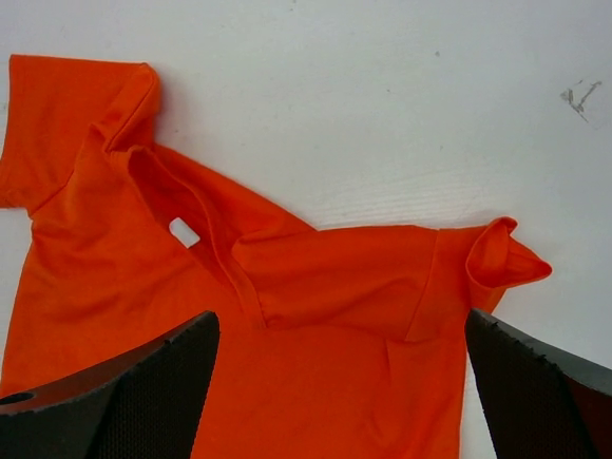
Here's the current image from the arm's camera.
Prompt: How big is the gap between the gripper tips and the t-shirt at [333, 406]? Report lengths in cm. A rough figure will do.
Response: ~25 cm

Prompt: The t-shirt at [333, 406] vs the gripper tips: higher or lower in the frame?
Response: lower

